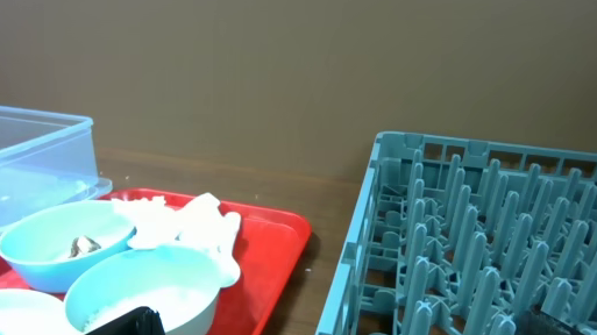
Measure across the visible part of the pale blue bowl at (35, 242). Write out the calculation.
True size ≈ 10.9 cm
Edge pixels: (18, 273), (112, 207)
Size in pixels = √((112 − 18)² + (273 − 207)²) = 115 px
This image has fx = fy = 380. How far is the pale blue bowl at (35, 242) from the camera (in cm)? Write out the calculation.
Distance from the camera = focal length × true size / size in pixels = 380 × 10.9 / 115 = 36.0 cm
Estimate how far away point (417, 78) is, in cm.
55.2
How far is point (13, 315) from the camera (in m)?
0.321
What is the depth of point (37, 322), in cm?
31.6
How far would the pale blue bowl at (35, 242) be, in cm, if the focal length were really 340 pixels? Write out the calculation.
Distance from the camera = focal length × true size / size in pixels = 340 × 10.9 / 115 = 32.2 cm
